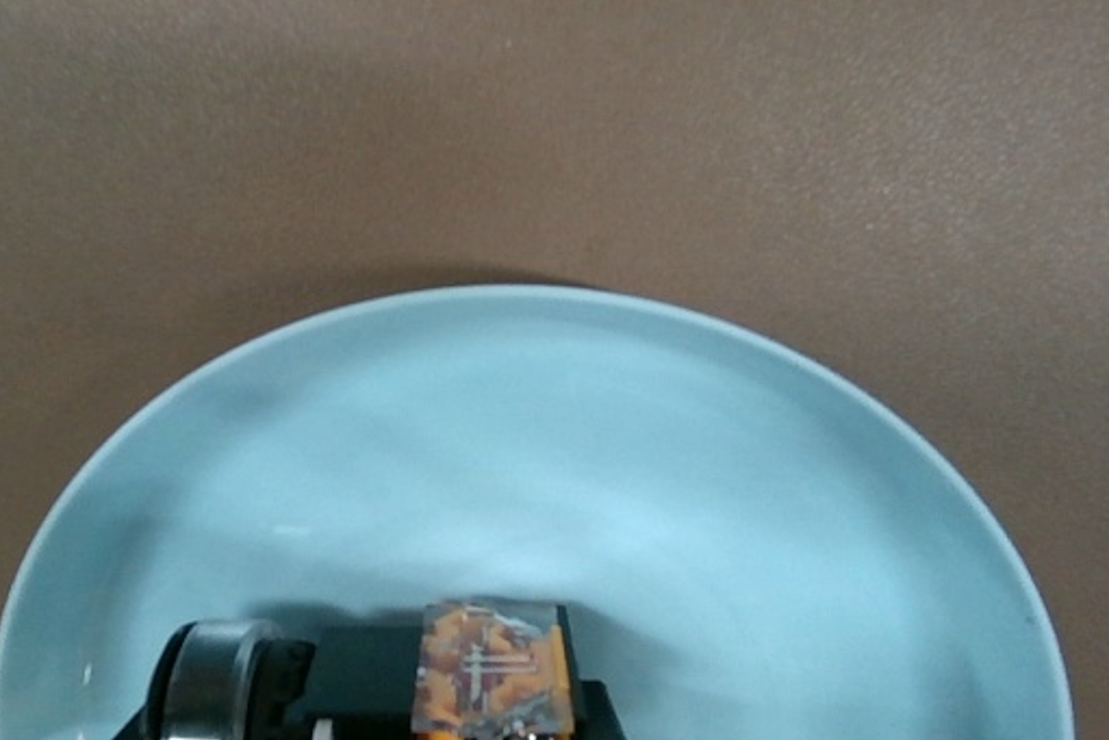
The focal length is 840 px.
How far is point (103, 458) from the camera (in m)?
0.13
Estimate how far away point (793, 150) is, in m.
0.13
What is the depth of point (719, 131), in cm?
13.0
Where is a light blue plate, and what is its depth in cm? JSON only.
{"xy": [795, 591], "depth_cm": 14.7}
